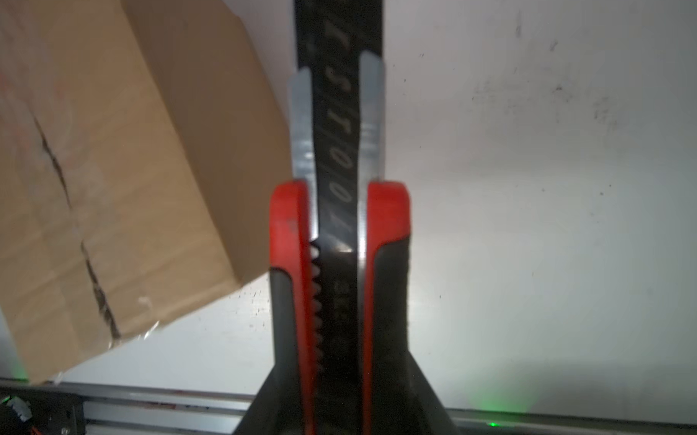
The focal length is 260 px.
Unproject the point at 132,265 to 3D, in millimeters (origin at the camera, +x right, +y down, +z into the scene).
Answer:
(-98, 20, 115)

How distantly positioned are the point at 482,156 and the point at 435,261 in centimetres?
10.2

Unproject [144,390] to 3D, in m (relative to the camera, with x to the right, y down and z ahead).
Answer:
(-0.258, 0.204, 0.325)

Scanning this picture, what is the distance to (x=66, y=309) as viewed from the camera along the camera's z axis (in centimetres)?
12.3

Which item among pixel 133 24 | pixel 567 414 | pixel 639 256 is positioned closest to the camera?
pixel 133 24

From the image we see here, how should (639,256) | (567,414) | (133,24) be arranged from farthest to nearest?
1. (567,414)
2. (639,256)
3. (133,24)

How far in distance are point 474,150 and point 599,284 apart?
157mm

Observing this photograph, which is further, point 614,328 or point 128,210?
point 614,328

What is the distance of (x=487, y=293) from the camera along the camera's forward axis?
0.25 meters

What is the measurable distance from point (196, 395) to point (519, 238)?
0.40 m

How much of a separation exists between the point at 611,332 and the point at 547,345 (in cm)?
5.3

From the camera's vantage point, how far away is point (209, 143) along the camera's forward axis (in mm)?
130

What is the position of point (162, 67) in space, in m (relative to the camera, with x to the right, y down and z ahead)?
(-0.087, -0.065, 0.118)

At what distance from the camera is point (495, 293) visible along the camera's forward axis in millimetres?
246

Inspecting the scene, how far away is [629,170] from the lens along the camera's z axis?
22.0 cm

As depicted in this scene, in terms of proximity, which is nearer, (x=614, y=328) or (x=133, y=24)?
(x=133, y=24)

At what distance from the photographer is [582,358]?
239 mm

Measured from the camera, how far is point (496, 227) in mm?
241

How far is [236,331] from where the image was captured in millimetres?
296

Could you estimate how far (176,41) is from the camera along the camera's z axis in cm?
13.5

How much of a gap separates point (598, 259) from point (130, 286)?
0.34m

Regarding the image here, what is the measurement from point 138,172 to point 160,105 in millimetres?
30
